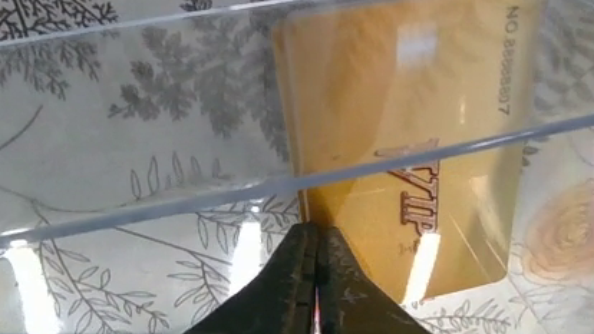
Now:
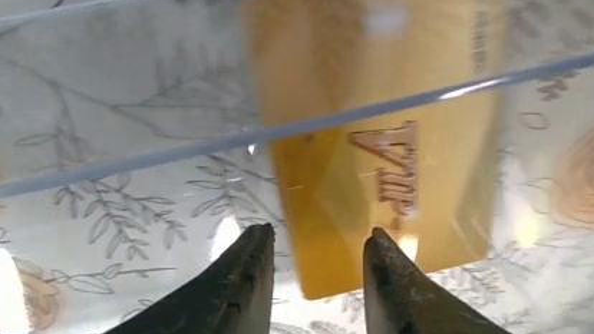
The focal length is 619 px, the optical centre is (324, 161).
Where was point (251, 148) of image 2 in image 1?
moved
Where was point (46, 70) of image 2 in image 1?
[23, 187]
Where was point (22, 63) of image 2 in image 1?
out of view
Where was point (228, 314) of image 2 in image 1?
on the gripper
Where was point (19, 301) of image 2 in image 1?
out of view
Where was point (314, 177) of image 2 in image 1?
moved
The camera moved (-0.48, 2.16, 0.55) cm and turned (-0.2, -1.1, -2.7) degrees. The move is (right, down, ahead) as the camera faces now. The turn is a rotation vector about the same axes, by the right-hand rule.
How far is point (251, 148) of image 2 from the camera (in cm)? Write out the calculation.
In image 1: it moved, so can't triangulate
Estimated depth ≈ 15.0 cm
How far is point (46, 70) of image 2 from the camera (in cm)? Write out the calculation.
In image 1: (23, 187)
Lens distortion: small
Corrected for the turn = (23, 187) rotated by (0.2, 1.1, 2.7) degrees = (37, 171)
Shift in y = 171 − 70 = 101 px
Pixels from centre = 171 − 161 = 10 px
Depth = (focal length × move down − pixels from centre × move ahead) ÷ shift = (619 × 2.16 − 10 × 0.55) ÷ 101 = (1337.04 − 5.5) ÷ 101 = 1331.54 ÷ 101 = 13.2 cm
